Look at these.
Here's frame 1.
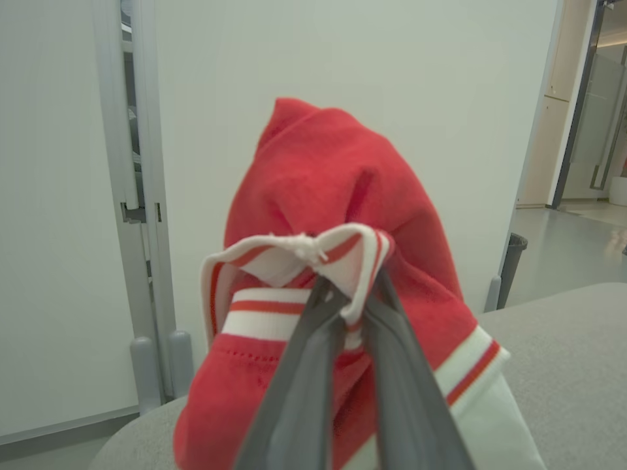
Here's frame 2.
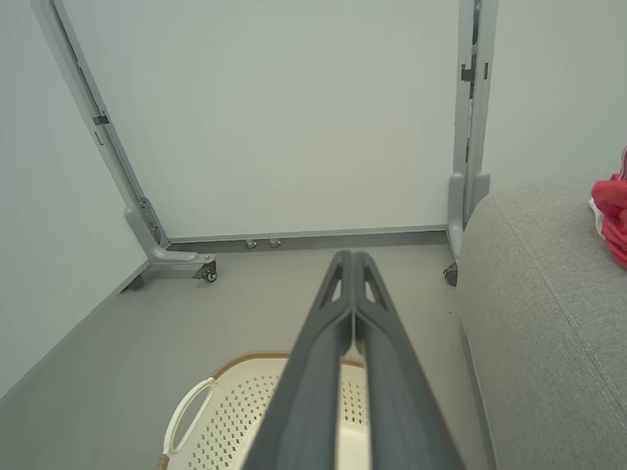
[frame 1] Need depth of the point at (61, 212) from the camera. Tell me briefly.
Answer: 53.5 cm, roughly.
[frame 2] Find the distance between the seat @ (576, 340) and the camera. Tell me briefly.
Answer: 25.3 cm from the camera.
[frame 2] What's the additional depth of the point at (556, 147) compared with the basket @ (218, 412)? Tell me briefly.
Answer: Something like 23.1 cm.
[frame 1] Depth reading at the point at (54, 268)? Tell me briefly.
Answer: Somewhere near 55.2 cm.
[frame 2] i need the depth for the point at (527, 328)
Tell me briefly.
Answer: Roughly 30.5 cm from the viewpoint.
